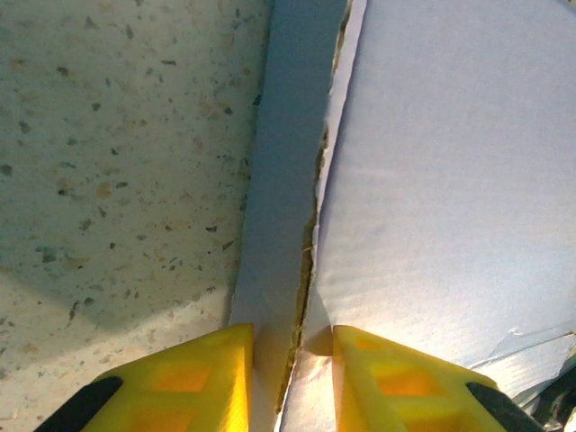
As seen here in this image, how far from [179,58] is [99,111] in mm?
22

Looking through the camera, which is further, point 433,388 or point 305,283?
point 305,283

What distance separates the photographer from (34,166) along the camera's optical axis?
2.89 inches

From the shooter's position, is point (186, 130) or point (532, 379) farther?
point (532, 379)

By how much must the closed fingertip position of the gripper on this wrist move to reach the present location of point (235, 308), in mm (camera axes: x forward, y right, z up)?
(16, -18, 5)

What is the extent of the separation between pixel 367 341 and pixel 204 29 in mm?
81

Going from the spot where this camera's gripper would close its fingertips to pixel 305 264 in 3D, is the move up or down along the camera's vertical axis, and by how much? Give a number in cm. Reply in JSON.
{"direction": "up", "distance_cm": 2.2}

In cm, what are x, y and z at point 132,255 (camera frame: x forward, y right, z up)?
(9.1, -4.0, -1.0)

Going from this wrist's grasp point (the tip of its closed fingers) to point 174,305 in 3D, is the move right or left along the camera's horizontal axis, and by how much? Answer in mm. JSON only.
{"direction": "left", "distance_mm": 34}

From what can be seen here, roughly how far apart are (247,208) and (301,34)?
0.047 m

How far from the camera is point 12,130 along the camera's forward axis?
0.070 m

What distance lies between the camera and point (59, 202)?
0.256 feet

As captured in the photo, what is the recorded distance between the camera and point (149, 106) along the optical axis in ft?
0.265

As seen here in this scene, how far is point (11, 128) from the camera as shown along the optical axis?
0.069 m

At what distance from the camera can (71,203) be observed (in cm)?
7.9

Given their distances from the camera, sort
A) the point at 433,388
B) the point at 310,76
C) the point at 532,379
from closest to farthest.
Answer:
the point at 433,388 → the point at 310,76 → the point at 532,379

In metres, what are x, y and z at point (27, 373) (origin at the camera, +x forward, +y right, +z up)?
(0.087, -0.066, -0.040)

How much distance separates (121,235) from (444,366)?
7.9 centimetres

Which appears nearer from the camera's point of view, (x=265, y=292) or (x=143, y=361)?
(x=143, y=361)

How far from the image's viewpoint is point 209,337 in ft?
0.263

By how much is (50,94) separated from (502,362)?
30.6 centimetres

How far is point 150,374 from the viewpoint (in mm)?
66

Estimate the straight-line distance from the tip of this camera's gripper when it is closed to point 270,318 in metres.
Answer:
0.009

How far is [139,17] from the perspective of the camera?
0.242 feet

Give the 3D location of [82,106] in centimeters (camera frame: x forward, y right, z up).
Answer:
(7.4, -4.4, 2.3)

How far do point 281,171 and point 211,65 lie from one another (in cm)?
3.1

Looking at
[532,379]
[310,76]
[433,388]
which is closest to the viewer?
[433,388]
